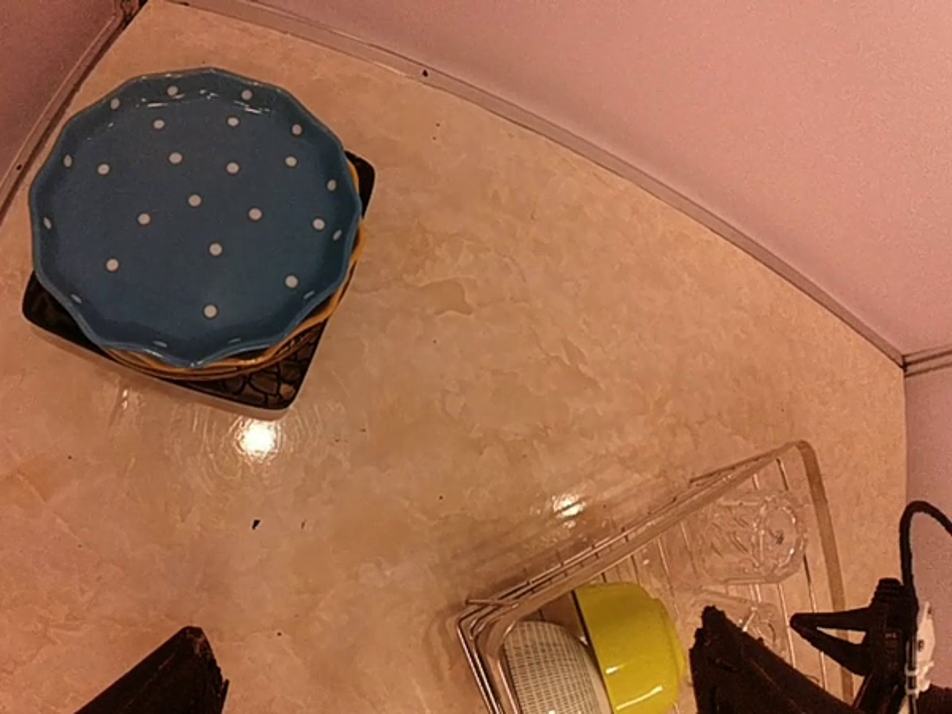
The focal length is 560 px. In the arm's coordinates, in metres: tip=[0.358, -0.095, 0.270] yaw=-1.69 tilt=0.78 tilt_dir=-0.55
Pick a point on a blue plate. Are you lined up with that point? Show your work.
Blue plate: pixel (195, 202)
Where the gripper would land if lowered vertically: (290, 556)
Offset right in the image ~ -0.074 m
Offset up in the image ~ 0.202 m
Image right, in the arm's axes = (cos(yaw), sin(yaw)) = (cos(-1.69), sin(-1.69)) = (-0.119, -0.993)
Image up, in the arm's axes = (-sin(yaw), cos(yaw)) = (0.993, -0.119)
Move = offset right * image right + offset up * image up = -0.074 * (-0.119, -0.993) + 0.202 * (0.993, -0.119) = (0.209, 0.049) m
Target = tip + move = (0.358, -0.095) + (0.209, 0.049) = (0.567, -0.046) m
Distance to move = sqrt(0.209**2 + 0.049**2) = 0.215 m
Lined up (within 0.02 m)? 0.215 >= 0.02, so no
